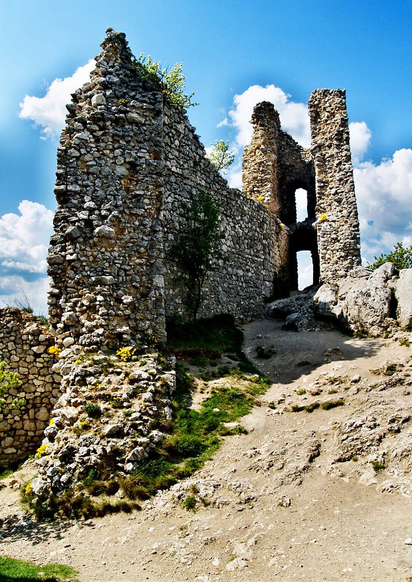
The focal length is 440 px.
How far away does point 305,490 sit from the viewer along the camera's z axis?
7.30 meters

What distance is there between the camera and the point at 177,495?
24.7 feet

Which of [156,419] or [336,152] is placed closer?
[156,419]

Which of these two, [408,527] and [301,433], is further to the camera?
[301,433]

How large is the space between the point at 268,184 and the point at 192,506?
2017 centimetres

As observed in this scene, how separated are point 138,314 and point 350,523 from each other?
23.6ft

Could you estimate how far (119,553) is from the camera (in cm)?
620

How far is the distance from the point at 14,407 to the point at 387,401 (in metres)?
8.38

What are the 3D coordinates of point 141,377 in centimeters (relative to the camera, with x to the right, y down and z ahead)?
(-147, 200, 1005)

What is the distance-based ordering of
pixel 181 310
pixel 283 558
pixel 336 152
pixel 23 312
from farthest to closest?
pixel 336 152 > pixel 181 310 > pixel 23 312 > pixel 283 558

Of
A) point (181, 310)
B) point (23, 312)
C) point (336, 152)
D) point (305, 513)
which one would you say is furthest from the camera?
point (336, 152)

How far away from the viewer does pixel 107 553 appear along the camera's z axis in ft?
20.5

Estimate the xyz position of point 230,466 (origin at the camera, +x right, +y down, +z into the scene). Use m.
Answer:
(0.47, 3.34, 8.25)

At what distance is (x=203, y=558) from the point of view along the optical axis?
19.3 feet

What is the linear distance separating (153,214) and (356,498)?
28.6 ft

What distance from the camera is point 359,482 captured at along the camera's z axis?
23.9 ft

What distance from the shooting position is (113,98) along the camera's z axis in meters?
12.8

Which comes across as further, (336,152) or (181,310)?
(336,152)

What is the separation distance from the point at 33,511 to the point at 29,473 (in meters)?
2.12

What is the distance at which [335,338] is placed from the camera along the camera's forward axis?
1560 centimetres

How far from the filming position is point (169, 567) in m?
5.74

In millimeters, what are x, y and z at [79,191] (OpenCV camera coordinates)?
(-3418, -2676, 11904)

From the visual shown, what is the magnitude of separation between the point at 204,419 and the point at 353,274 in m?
11.5
